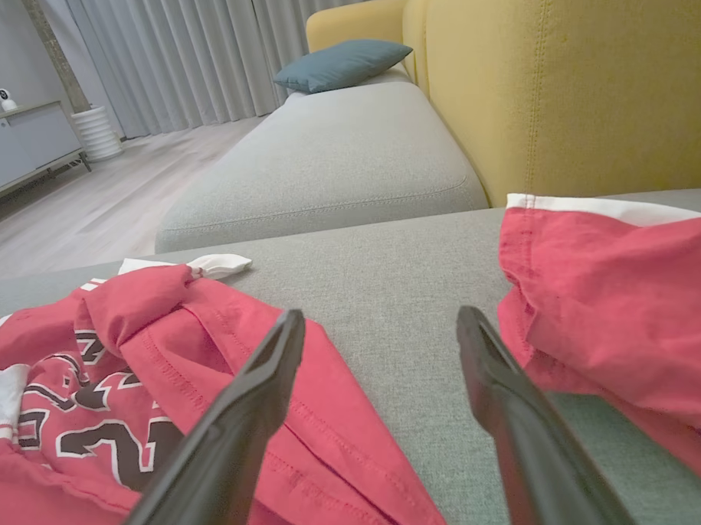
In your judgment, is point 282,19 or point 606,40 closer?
point 606,40

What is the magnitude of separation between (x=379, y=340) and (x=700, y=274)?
0.178 meters

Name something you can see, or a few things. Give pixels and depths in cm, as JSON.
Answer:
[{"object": "jersey", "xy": [137, 320], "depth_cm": 21.9}]

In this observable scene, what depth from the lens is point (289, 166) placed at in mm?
682

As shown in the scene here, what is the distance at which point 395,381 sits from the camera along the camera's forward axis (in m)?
0.206

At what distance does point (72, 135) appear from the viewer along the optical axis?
9.031ft

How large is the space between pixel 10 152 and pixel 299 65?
1.850 m

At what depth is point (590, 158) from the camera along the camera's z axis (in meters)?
0.458

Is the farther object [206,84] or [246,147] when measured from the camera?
[206,84]

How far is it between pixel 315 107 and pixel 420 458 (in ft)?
3.790

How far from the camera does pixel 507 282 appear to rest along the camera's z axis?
0.263m

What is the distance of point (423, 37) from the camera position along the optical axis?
1.458m

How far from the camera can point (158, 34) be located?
337.5 cm

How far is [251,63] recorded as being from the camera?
344.6 cm

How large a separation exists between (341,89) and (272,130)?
0.690m

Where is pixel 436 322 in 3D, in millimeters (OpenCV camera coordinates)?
(56, 39, 239)

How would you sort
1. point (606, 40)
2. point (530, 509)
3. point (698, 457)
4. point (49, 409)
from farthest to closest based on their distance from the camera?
point (606, 40)
point (49, 409)
point (698, 457)
point (530, 509)

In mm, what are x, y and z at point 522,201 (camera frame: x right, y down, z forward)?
(111, -39, 240)
